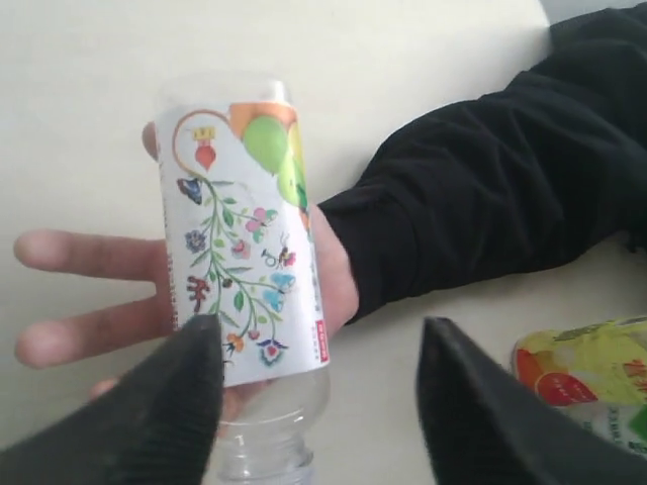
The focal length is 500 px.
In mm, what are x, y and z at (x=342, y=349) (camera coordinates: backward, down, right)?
(-326, 84, 14)

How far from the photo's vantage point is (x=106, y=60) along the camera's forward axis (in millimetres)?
313

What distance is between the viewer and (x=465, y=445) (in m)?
0.088

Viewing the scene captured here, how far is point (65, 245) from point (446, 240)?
198 mm

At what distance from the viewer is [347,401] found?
12.46 inches

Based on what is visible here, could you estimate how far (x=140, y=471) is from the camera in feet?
0.223

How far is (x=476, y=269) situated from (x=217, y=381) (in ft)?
0.801

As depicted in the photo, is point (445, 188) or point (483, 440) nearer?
point (483, 440)

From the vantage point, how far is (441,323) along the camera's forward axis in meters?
0.112

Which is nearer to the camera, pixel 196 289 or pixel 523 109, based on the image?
pixel 196 289

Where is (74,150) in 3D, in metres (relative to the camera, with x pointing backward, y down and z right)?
(-0.288, -0.040, -0.142)

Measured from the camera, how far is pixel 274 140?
0.158 metres

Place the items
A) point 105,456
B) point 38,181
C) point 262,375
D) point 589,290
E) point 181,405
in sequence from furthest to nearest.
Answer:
point 589,290 → point 38,181 → point 262,375 → point 181,405 → point 105,456

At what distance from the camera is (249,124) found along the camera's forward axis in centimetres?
15.6

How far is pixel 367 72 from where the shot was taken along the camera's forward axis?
417 millimetres

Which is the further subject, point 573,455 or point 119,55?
point 119,55

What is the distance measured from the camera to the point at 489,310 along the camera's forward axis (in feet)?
1.310

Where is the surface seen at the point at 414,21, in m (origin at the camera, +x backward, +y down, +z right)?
(-0.467, -0.185, 0.087)

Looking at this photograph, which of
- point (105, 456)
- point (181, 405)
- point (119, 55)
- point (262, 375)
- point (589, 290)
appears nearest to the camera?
point (105, 456)

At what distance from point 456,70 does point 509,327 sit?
24.0cm

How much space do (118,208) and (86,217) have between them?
1.8cm

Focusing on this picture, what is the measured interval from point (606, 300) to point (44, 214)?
0.469 metres

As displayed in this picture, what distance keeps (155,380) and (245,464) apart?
0.092m
